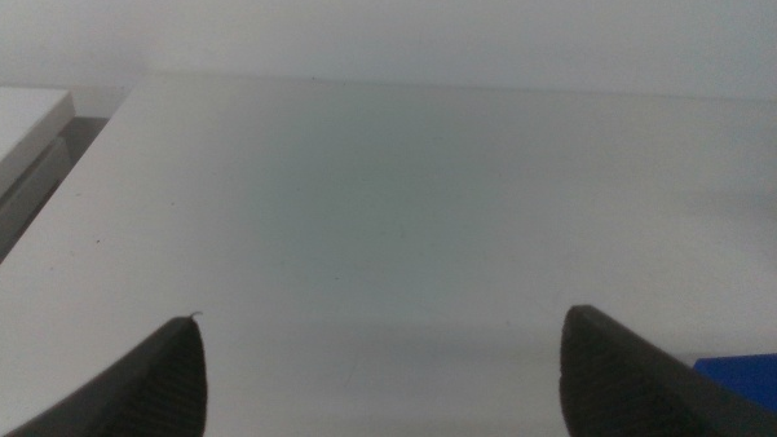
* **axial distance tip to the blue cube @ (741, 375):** 111mm.
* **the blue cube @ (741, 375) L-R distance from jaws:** 163mm to the right.
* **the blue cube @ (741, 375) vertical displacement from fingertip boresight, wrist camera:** 96mm down.
